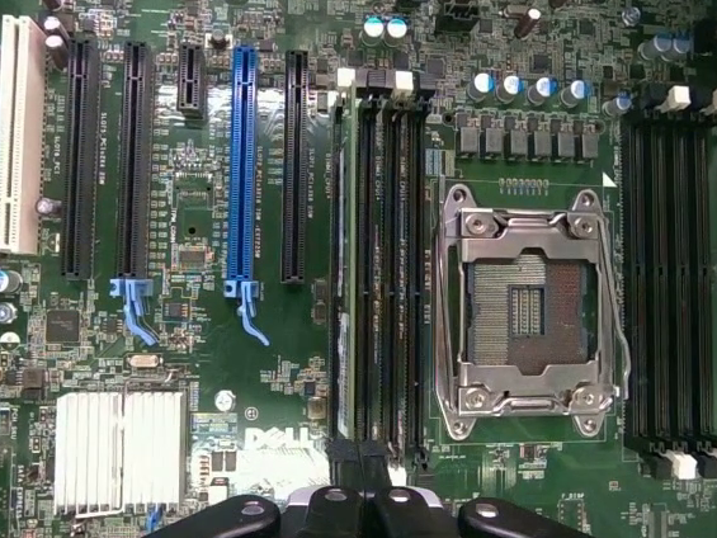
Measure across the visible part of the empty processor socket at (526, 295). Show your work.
Physical size ≈ 8.3 cm
Edges: (526, 212), (526, 416)
Size in the image = 416 − 212 = 204 px
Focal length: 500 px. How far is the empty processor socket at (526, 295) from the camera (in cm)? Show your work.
Depth = focal length × physical size ÷ size in the image = 500 × 8.3 ÷ 204 = 20.3 cm
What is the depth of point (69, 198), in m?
0.184
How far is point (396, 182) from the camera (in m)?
0.202
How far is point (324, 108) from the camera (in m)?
0.202
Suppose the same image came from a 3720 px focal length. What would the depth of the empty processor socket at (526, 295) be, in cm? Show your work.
Depth = focal length × physical size ÷ size in the image = 3720 × 8.3 ÷ 204 = 151.4 cm
